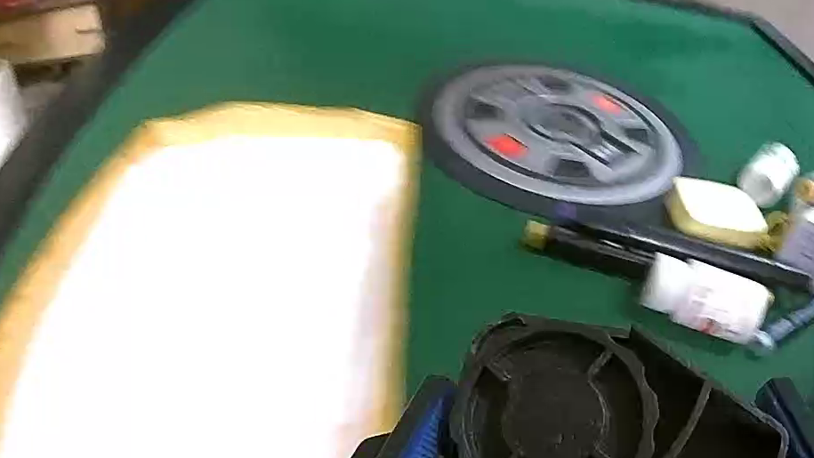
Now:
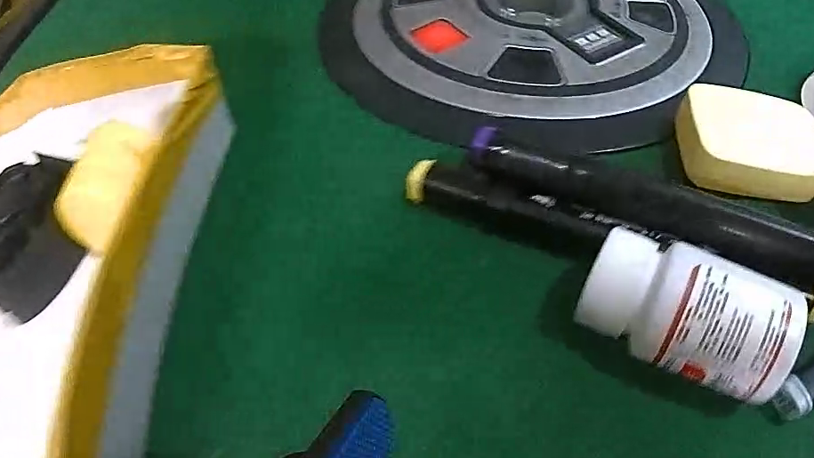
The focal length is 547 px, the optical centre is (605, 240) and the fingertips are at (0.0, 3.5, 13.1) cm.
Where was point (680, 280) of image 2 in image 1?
[699, 279]
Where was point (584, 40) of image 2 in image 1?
[599, 151]
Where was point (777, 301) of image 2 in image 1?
[747, 288]
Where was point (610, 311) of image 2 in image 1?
[662, 299]
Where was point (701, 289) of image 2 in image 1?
[710, 283]
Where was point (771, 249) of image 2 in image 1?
[738, 268]
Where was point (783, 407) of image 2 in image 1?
[756, 348]
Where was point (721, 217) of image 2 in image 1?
[709, 252]
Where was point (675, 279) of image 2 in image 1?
[697, 278]
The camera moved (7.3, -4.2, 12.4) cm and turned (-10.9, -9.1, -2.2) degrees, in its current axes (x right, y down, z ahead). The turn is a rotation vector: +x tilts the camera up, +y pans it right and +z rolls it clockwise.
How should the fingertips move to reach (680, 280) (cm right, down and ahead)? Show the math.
Match in image 1: (699, 279)
Lens distortion: small
With the camera's turn undone = (699, 279) rotated by (10.9, 9.1, 2.2) degrees = (793, 179)
Parallax in x = 793 - 680 = 113 px
Pixels from centre = 793 - 605 = 188 px
Depth = (focal length * move right - pixels from centre * move ahead) / parallax = (547 * 7.3 - 188 * 12.4) / 113 = (3993.1 - 2331.2) / 113 = 1661.9 / 113 = 14.7 cm
Right of the camera = (x - centre x) * depth / focal length = (680 - 605) * 14.7 / 547 = 2.0 cm
Down from the camera = (y - centre y) * depth / focal length = (280 - 240) * 14.7 / 547 = 1.1 cm
Offset = (right, down, depth) - fingertips = (2.0, 1.1, 14.7) - (0.0, 3.5, 13.1) = (2.0, -2.4, 1.6) cm
Between the fingers? no
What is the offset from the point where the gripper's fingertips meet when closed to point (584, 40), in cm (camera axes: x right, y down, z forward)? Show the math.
Match in image 1: (599, 151)
Lens distortion: small
With the camera's turn undone = (599, 151) rotated by (10.9, 9.1, 2.2) degrees = (694, 39)
Parallax in x = 694 - 584 = 110 px
Pixels from centre = 694 - 605 = 89 px
Depth = (focal length * move right - pixels from centre * move ahead) / parallax = (547 * 7.3 - 89 * 12.4) / 110 = (3993.1 - 1103.6) / 110 = 2889.5 / 110 = 26.3 cm
Right of the camera ≈ -1.1 cm
Down from the camera ≈ -10.1 cm
Offset = (right, down, depth) - fingertips = (-1.1, -10.1, 26.3) - (0.0, 3.5, 13.1) = (-1.1, -13.6, 13.2) cm
Between the fingers? no
